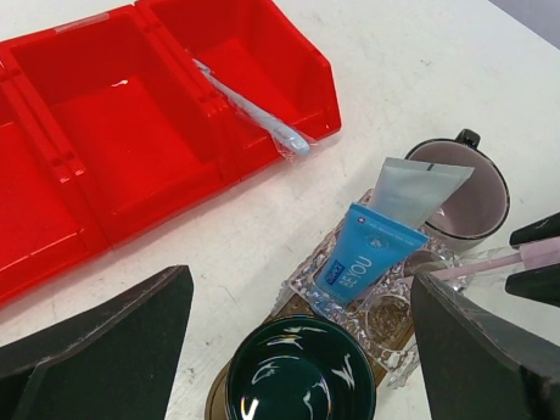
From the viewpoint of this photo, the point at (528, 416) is 6 cm away.
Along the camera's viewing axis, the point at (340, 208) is 46 cm out.
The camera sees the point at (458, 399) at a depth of 9 cm.
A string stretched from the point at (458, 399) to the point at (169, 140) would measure 41 cm.
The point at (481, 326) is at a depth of 9 cm.
